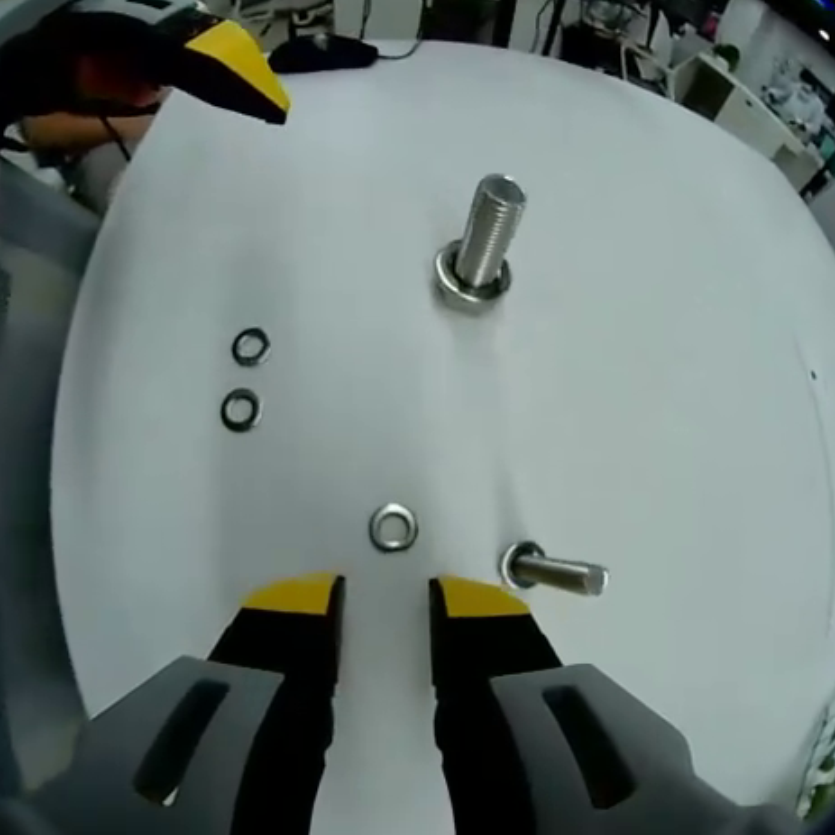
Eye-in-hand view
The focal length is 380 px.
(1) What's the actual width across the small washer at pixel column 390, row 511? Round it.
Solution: The small washer at pixel column 390, row 511: about 2 centimeters.
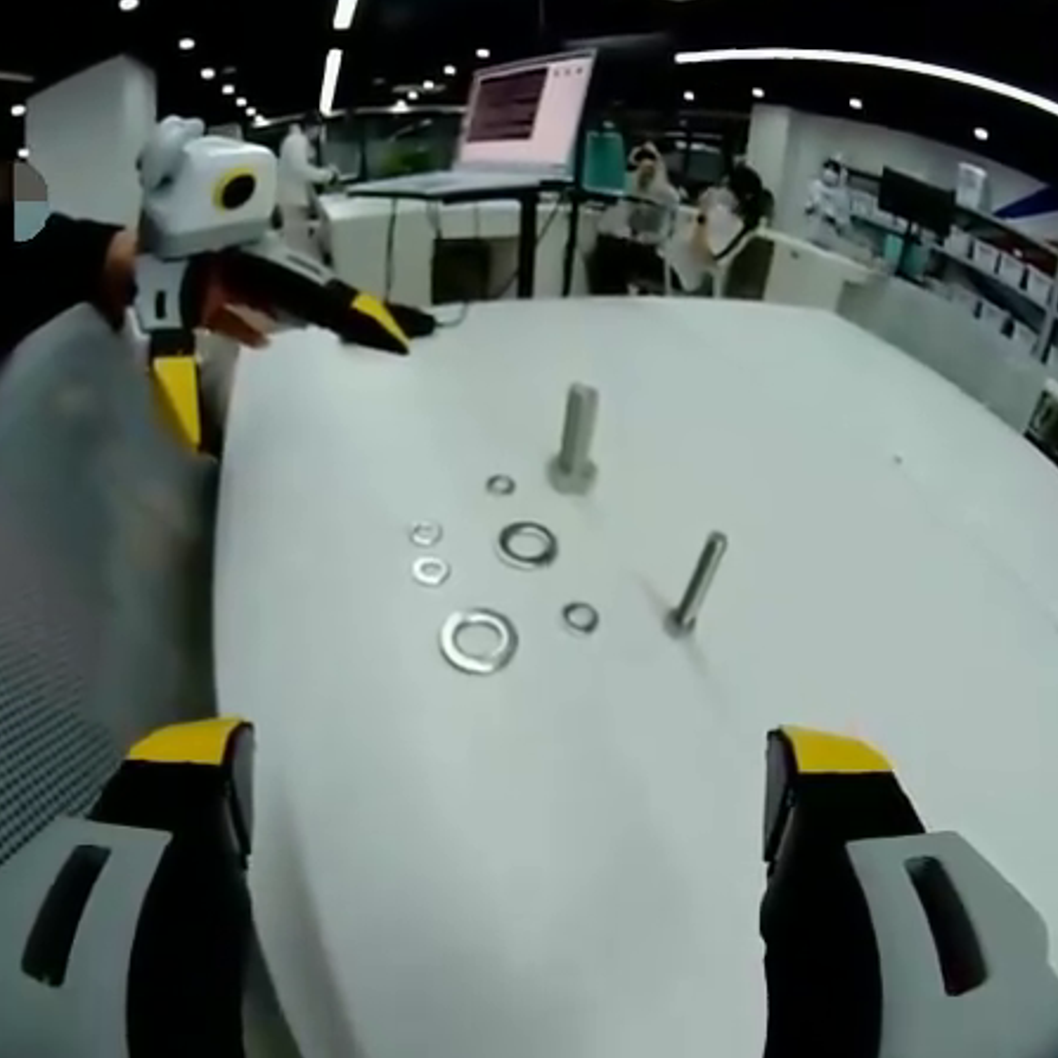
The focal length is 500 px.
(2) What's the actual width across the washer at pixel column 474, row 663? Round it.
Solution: The washer at pixel column 474, row 663: about 4 centimeters.
